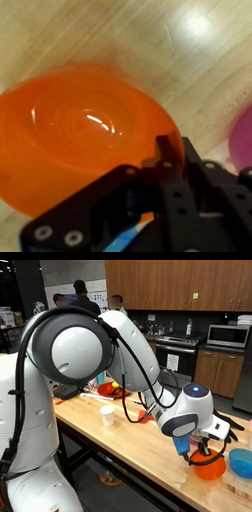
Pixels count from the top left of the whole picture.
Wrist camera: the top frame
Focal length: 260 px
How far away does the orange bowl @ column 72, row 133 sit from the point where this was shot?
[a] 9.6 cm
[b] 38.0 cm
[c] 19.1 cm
c
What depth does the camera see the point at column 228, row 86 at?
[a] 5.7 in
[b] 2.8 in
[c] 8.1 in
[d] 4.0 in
c
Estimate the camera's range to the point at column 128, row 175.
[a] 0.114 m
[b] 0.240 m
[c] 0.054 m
a
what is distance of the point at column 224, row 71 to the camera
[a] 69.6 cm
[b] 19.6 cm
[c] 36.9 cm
b
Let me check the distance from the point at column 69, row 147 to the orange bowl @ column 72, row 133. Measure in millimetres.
13 mm
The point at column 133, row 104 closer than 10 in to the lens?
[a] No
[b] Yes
b
